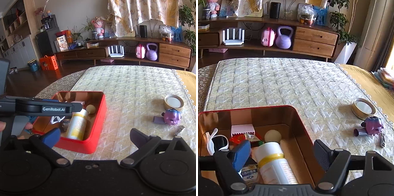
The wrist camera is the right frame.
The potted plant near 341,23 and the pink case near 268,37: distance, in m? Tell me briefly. It comes to 0.93 m.
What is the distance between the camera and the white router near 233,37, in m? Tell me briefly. That's 1.58 m.
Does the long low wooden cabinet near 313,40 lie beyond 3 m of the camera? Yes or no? no
